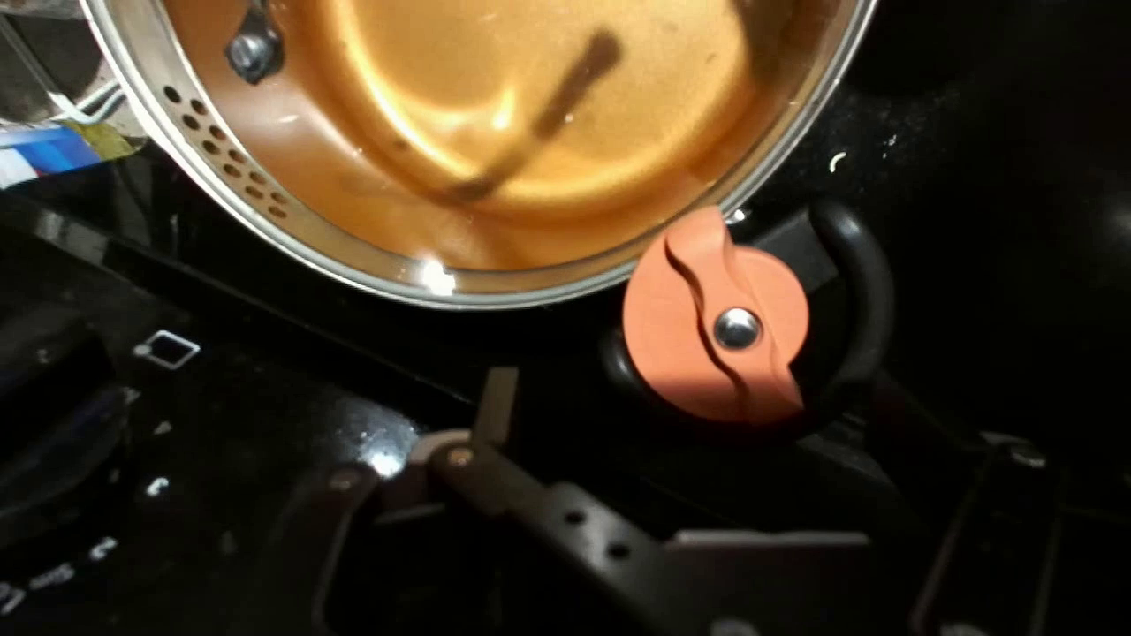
| true width of the orange-pink seal | 0.060 metres |
| the black loop handle depth estimate | 0.174 metres |
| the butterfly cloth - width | butterfly cloth not found |
